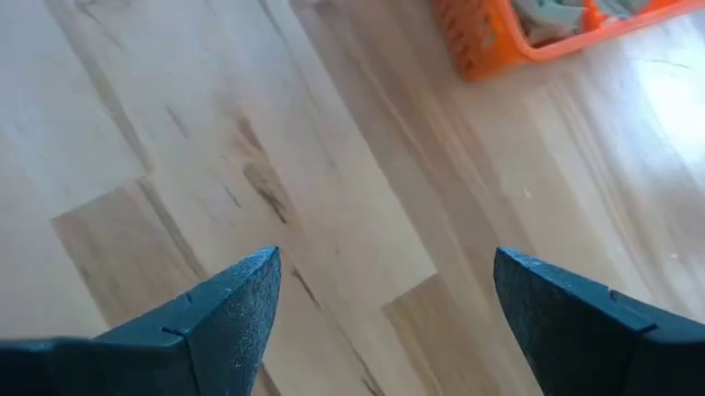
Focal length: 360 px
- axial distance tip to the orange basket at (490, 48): 6.6 centimeters
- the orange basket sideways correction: right 4.5 centimeters
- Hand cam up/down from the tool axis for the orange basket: up
